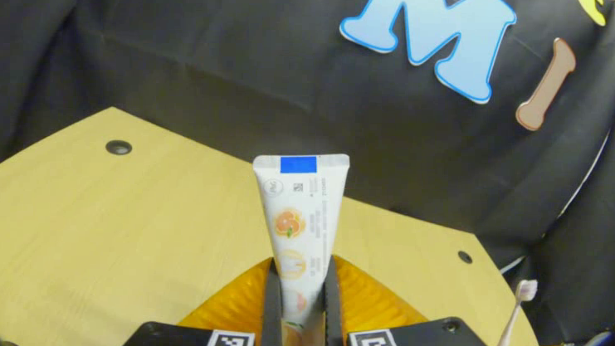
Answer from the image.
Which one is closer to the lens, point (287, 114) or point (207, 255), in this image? point (207, 255)
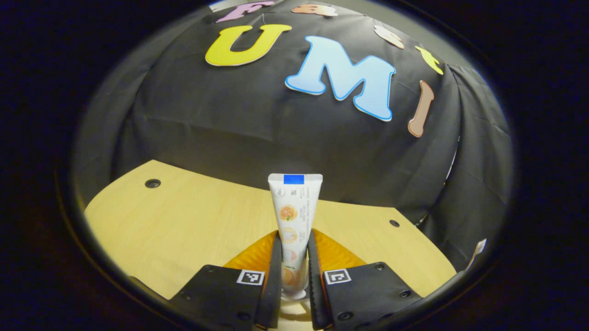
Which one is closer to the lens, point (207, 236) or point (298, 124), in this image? point (207, 236)
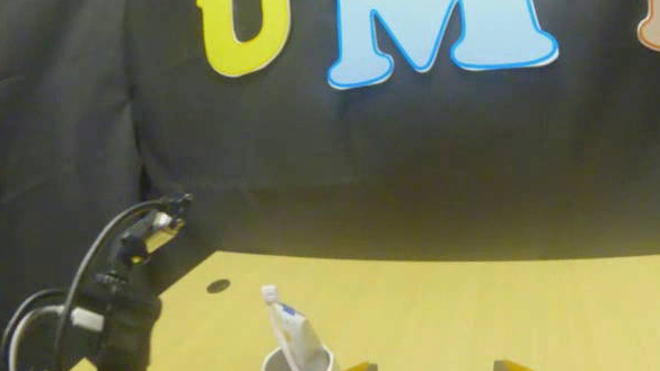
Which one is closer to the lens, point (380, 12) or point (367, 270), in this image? point (380, 12)
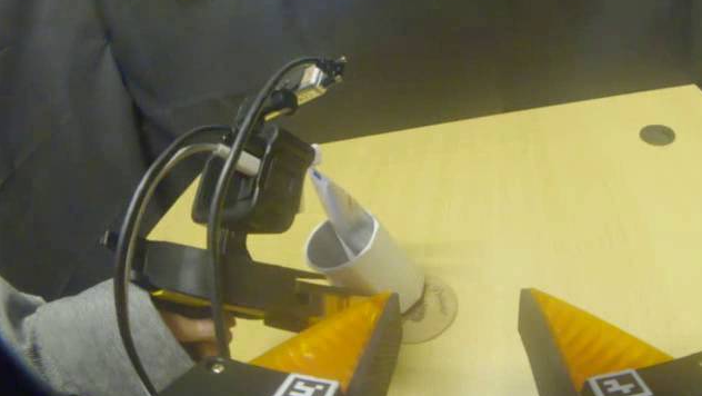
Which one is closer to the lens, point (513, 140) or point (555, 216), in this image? point (555, 216)
